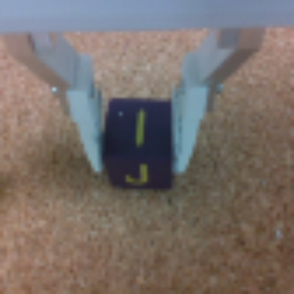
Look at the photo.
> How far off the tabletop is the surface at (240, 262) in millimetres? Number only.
0
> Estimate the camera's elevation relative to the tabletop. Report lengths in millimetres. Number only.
184
